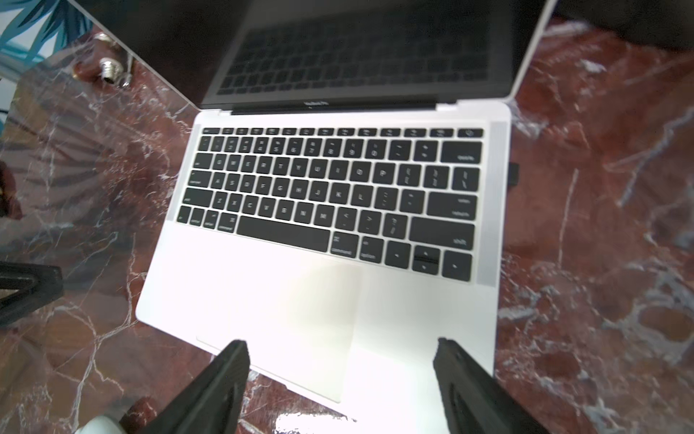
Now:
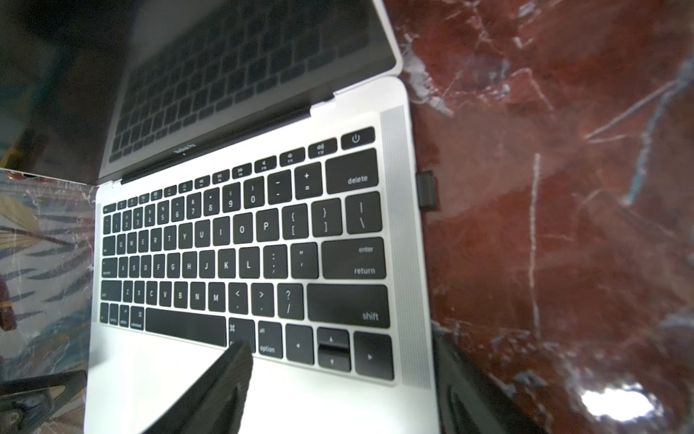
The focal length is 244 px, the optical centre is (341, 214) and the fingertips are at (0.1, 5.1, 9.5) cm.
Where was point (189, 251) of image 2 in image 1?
[301, 179]
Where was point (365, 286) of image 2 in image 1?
[459, 223]
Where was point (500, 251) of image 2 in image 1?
[545, 218]
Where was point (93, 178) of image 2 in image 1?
[195, 103]
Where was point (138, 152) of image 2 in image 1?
[256, 95]
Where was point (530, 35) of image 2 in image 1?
[584, 106]
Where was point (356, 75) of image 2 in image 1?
[477, 94]
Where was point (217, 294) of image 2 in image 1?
[324, 213]
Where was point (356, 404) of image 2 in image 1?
[438, 294]
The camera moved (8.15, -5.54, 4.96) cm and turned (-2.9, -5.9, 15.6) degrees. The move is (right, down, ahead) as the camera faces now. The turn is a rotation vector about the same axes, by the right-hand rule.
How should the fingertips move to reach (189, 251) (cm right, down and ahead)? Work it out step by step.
In image 1: (301, 179)
Lens distortion: small
Without the rotation = (301, 179) rotated by (2.9, 5.9, -15.6) degrees = (316, 176)
Parallax in x = 316 − 189 = 127 px
Pixels from centre = 316 − 341 = -25 px
Depth = (focal length × move right − pixels from centre × move ahead) / parallax = (244 × 8.15 − (-25) × 4.96) / 127 = (1988.6 − (-124)) / 127 = 2112.6 / 127 = 16.6 cm
Right of the camera = (x − centre x) × depth / focal length = (189 − 341) × 16.6 / 244 = -10.3 cm
Down from the camera = (y − centre y) × depth / focal length = (251 − 214) × 16.6 / 244 = 2.5 cm
From the fingertips = (right, down, depth) − fingertips = (-10.3, 2.5, 16.6) − (0.1, 5.1, 9.5) = (-10.4, -2.6, 7.1) cm
Between the fingers? no
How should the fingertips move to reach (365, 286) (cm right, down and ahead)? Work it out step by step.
In image 1: (459, 223)
Lens distortion: small
Without the rotation = (459, 223) rotated by (2.9, 5.9, -15.6) degrees = (488, 173)
Parallax in x = 488 − 365 = 123 px
Pixels from centre = 488 − 341 = 147 px
Depth = (focal length × move right − pixels from centre × move ahead) / parallax = (244 × 8.15 − 147 × 4.96) / 123 = (1988.6 − 729.12) / 123 = 1259.48 / 123 = 10.2 cm
Right of the camera ≈ 1.0 cm
Down from the camera ≈ 2.8 cm
From the fingertips = (right, down, depth) − fingertips = (1.0, 2.8, 10.2) − (0.1, 5.1, 9.5) = (0.9, -2.3, 0.7) cm
Between the fingers? no
